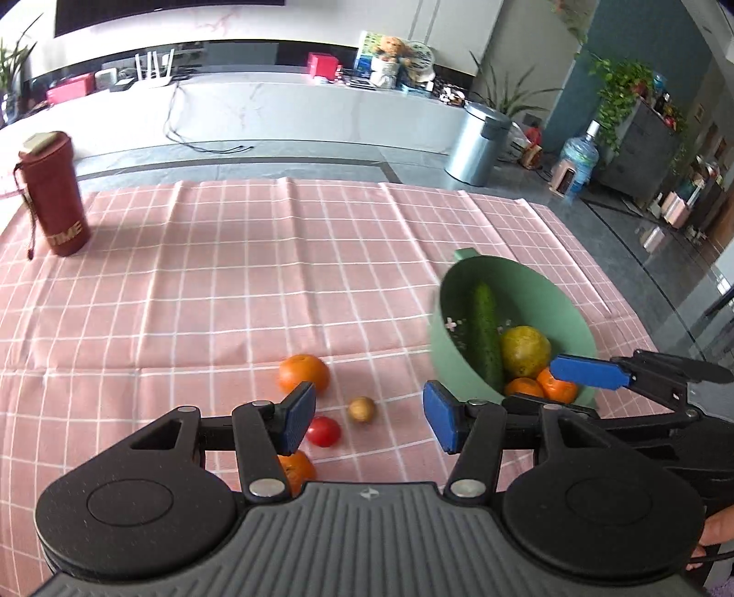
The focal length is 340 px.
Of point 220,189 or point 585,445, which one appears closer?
point 585,445

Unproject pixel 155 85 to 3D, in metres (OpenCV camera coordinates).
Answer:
(-0.953, -0.987, 1.065)

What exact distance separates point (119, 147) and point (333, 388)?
5.502 feet

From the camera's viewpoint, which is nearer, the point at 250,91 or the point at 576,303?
the point at 576,303

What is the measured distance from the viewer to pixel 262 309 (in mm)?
345

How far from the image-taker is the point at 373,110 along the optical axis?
4.938 feet

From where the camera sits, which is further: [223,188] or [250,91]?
[250,91]

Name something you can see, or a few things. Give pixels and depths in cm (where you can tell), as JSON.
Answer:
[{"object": "red tomato", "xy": [323, 432], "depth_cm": 25.8}, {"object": "green colander bowl", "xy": [527, 298], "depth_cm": 38.2}, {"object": "dark red bottle", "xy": [55, 195]}, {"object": "yellow-green fruit", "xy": [525, 352], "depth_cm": 31.9}, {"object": "metal bin", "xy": [476, 145], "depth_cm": 145.5}, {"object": "cucumber", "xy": [486, 335], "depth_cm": 33.1}]

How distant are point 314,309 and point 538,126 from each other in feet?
8.25

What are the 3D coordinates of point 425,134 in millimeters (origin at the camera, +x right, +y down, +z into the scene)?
(307, -939, 1682)

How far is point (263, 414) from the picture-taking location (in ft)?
0.33

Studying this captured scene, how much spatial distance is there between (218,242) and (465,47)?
1944 millimetres

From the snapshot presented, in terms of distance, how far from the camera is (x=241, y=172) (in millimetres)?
1243

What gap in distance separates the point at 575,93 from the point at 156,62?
2.69 m

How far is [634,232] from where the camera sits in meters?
2.10

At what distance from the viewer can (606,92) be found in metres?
1.75

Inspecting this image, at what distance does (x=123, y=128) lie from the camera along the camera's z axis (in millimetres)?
1124

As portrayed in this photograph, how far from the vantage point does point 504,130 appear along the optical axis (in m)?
1.39
